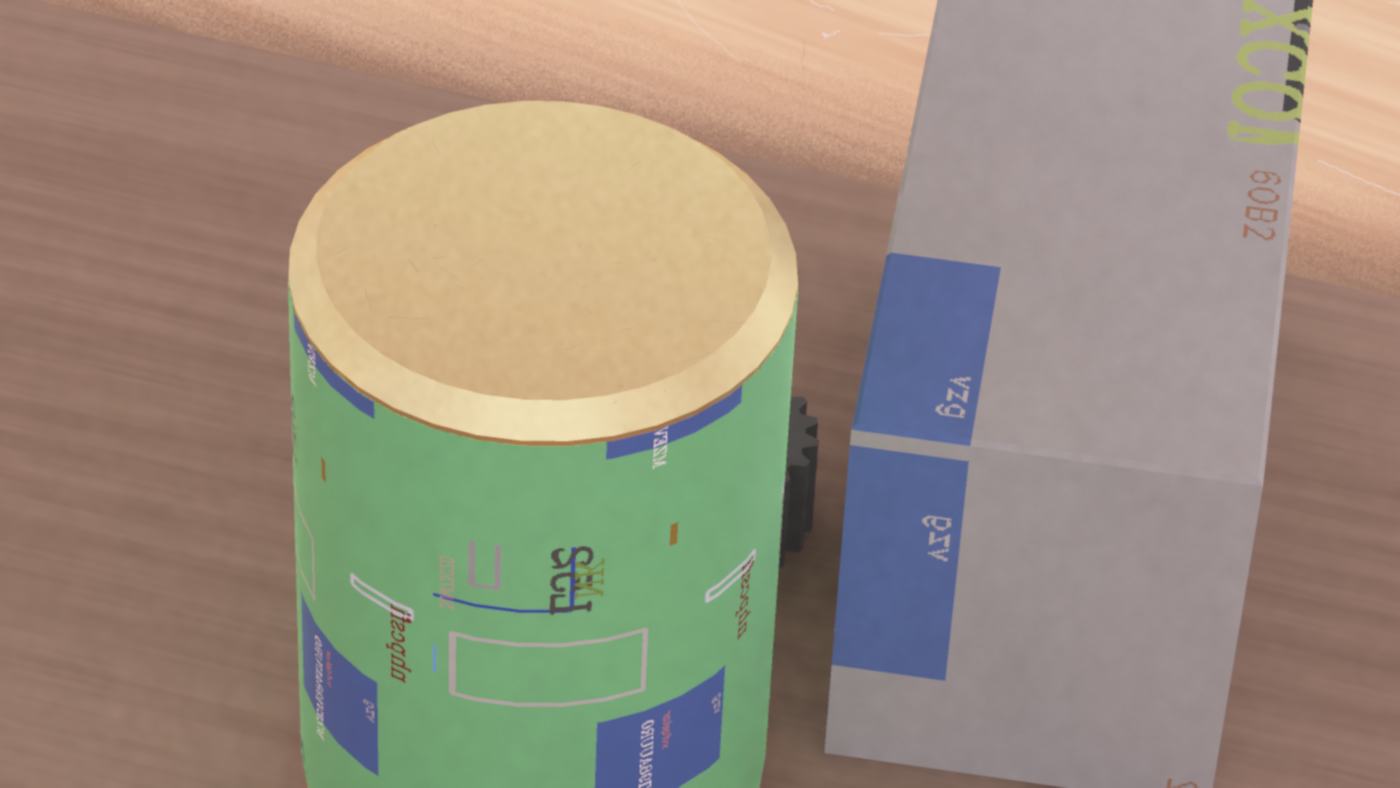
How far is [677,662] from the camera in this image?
698 mm

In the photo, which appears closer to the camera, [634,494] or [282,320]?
[634,494]

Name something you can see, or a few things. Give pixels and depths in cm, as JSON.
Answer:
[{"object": "can", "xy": [538, 456], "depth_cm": 66.0}]

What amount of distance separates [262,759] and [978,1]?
17.3 centimetres

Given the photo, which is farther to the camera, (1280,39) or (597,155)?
(1280,39)

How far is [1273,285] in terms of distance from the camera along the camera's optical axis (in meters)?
0.738

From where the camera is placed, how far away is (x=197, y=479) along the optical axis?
802mm

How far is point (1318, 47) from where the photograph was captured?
0.916 meters

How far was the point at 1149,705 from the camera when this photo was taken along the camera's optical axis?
74.1 cm

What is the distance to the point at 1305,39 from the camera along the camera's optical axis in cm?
78.4

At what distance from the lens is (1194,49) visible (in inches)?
30.74

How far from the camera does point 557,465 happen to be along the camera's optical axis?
2.170ft

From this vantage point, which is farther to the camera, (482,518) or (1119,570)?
(1119,570)

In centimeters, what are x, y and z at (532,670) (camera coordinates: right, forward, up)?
(-2.4, 69.0, -4.0)

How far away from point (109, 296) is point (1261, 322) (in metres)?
0.218

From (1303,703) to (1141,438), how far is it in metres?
0.083

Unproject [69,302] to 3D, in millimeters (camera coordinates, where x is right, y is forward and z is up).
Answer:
(-111, 834, 16)

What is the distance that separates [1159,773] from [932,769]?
0.121ft
